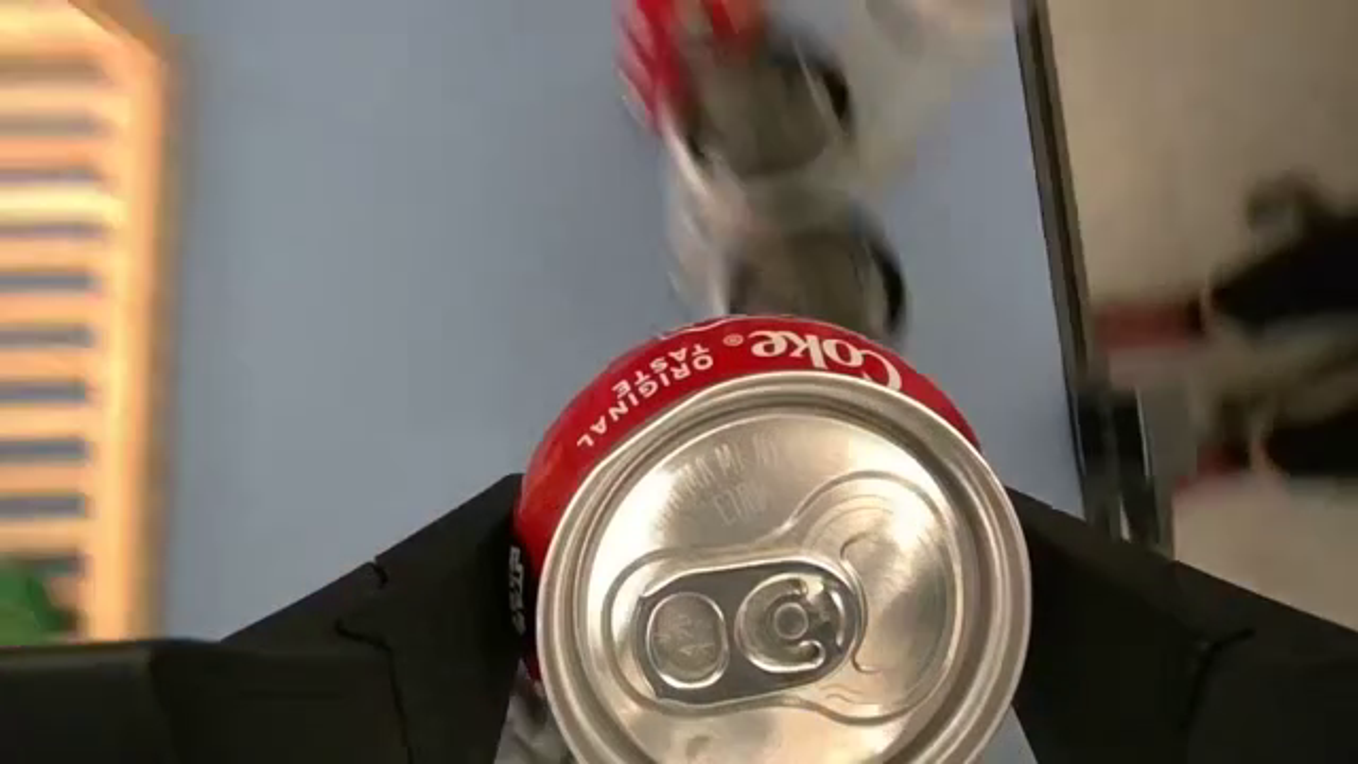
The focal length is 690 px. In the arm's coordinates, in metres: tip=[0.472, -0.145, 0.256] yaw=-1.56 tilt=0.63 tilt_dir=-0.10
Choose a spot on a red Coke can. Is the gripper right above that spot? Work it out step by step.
Red Coke can: pixel (773, 557)
Spot straight below the gripper: (748, 508)
Error right in the picture ≈ -0.003 m
Error up in the picture ≈ -0.009 m
Picture right, in the arm's axes = (cos(yaw), sin(yaw)) = (cos(-1.56), sin(-1.56)) = (0.011, -1.000)
Picture up, in the arm's axes = (-sin(yaw), cos(yaw)) = (1.000, 0.011)
Move = error right × picture right + error up × picture up = -0.003 × (0.011, -1.000) + (-0.009) × (1.000, 0.011) = (-0.009, 0.003) m
New position = tip + move = (0.472, -0.145) + (-0.009, 0.003) = (0.463, -0.142) m
Length of the move = √((-0.009)² + 0.003²) = 0.009 m
Lined up (within 0.02 m)? 0.009 < 0.02, so yes
